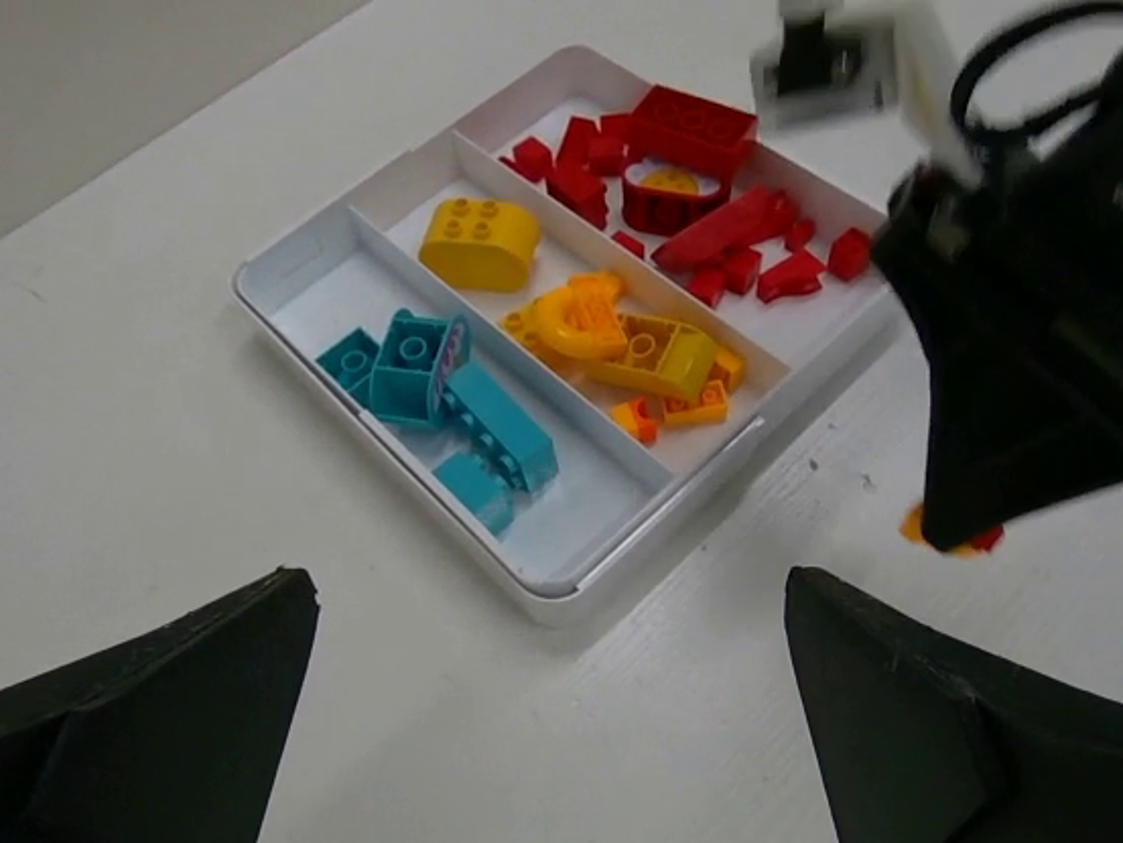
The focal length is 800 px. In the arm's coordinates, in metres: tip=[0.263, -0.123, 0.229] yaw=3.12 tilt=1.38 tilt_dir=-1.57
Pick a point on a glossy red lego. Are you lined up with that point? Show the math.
Glossy red lego: pixel (687, 131)
Where the gripper would land if lowered vertically: (623, 775)
Gap right in the image ≈ 0.050 m
Gap up in the image ≈ 0.317 m
Image right, in the arm's axes = (cos(yaw), sin(yaw)) = (cos(3.12), sin(3.12)) = (-1.000, 0.022)
Image up, in the arm's axes = (-sin(yaw), cos(yaw)) = (-0.022, -1.000)
Move = gap right × image right + gap up × image up = 0.050 × (-1.000, 0.022) + 0.317 × (-0.022, -1.000) = (-0.057, -0.316) m
Goal = tip + move = (0.263, -0.123) + (-0.057, -0.316) = (0.206, -0.439) m
Length of the move = √((-0.057)² + (-0.316)²) = 0.321 m
Lined up (within 0.02 m)? 0.321 ≥ 0.02, so no
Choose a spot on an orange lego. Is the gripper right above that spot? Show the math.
Orange lego: pixel (711, 407)
Where the gripper would land if lowered vertically: (623, 775)
Gap right in the image ≈ 0.051 m
Gap up in the image ≈ 0.167 m
Image right, in the arm's axes = (cos(yaw), sin(yaw)) = (cos(3.12), sin(3.12)) = (-1.000, 0.022)
Image up, in the arm's axes = (-sin(yaw), cos(yaw)) = (-0.022, -1.000)
Move = gap right × image right + gap up × image up = 0.051 × (-1.000, 0.022) + 0.167 × (-0.022, -1.000) = (-0.055, -0.166) m
Goal = tip + move = (0.263, -0.123) + (-0.055, -0.166) = (0.208, -0.289) m
Length of the move = √((-0.055)² + (-0.166)²) = 0.175 m
Lined up (within 0.02 m)? 0.175 ≥ 0.02, so no
